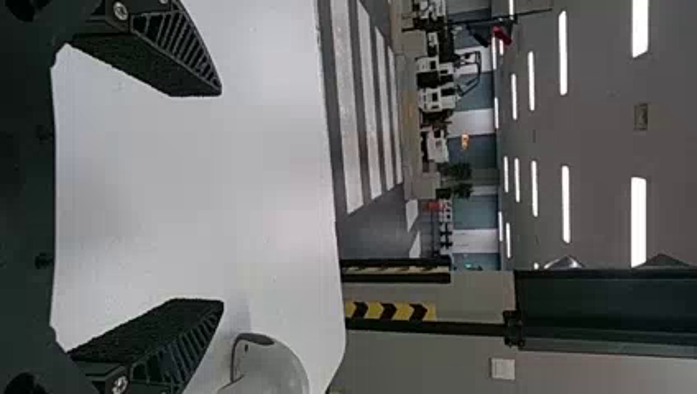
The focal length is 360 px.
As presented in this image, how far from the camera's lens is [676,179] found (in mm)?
2889

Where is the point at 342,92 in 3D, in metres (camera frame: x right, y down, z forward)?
(-0.103, -0.930, 3.226)

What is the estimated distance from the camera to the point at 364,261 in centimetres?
271.6

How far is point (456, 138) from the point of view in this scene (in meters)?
13.975

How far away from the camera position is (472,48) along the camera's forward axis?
36.243 ft

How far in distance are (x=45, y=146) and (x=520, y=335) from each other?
4.942 ft

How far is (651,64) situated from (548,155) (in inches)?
150.16

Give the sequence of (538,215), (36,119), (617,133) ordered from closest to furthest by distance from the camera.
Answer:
(36,119)
(617,133)
(538,215)

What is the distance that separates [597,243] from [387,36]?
13.818 ft

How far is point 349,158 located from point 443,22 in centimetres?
644.0

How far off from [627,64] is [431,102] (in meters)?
5.409

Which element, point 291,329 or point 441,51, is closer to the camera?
point 291,329

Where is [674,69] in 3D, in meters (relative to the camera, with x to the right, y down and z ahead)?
(2.579, -1.014, 2.852)

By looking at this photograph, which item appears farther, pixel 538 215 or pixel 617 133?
pixel 538 215

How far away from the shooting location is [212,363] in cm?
30.8

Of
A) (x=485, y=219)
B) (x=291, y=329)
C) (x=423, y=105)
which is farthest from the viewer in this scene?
(x=485, y=219)

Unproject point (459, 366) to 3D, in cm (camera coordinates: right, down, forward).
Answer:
(64.6, 105.4, 217.7)

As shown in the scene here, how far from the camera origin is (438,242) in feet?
45.521

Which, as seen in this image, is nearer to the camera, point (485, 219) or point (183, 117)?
point (183, 117)

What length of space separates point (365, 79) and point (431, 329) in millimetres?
3264

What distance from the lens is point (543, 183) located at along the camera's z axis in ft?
23.911

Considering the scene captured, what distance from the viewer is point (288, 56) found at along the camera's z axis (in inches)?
18.86

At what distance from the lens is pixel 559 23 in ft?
18.391
